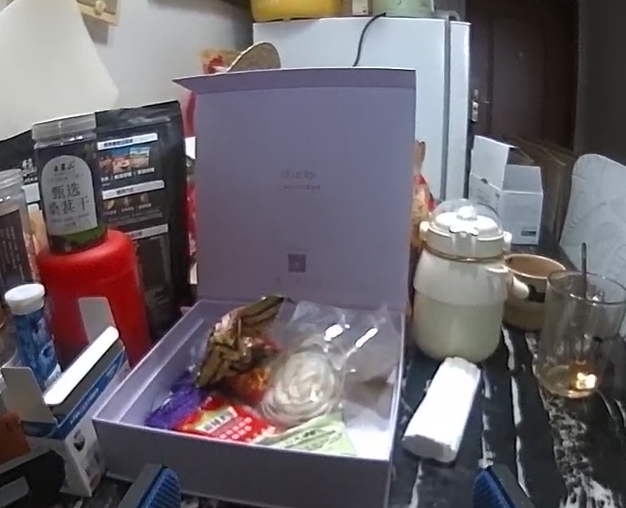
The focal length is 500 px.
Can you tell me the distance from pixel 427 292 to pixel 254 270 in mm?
177

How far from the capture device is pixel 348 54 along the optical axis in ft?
3.571

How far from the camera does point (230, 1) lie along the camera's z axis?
112.1 centimetres

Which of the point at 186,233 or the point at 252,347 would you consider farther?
the point at 186,233

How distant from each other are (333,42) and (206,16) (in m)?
0.301

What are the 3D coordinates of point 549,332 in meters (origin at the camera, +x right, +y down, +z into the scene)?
(0.230, 0.070, 0.439)

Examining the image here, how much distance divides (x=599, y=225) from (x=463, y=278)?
505 mm

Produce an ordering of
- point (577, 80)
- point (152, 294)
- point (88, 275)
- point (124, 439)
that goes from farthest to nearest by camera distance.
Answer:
point (577, 80)
point (152, 294)
point (88, 275)
point (124, 439)

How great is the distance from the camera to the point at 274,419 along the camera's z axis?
39.7cm

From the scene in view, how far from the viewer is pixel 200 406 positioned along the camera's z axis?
41.0cm

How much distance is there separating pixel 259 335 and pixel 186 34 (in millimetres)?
804

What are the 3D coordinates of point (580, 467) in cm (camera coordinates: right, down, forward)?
(22.1, 16.7, 33.4)

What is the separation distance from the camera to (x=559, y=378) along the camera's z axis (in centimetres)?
42.9

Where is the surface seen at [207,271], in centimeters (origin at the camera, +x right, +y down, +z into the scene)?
(-11.2, 1.7, 51.8)

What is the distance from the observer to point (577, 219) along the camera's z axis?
0.876m

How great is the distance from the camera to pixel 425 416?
0.382 meters

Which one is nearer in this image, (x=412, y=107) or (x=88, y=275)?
(x=88, y=275)

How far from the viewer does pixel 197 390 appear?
1.405 feet

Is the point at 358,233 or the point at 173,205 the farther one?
the point at 173,205

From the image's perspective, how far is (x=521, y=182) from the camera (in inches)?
33.67

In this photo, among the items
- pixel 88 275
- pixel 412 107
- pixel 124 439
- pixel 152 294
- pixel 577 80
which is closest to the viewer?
pixel 124 439

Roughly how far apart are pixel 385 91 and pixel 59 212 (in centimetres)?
31.1

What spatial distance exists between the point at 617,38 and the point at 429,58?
268.5 centimetres
